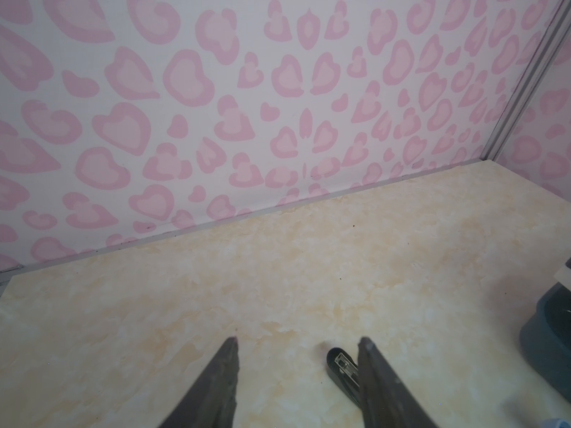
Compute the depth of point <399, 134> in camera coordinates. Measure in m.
about 0.560 meters
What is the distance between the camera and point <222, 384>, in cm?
about 7.5 centimeters
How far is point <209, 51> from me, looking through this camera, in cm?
about 35.9 centimeters
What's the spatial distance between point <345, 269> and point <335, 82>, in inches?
about 12.7 inches
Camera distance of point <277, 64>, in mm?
about 396 millimeters
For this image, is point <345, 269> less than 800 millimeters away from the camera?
yes
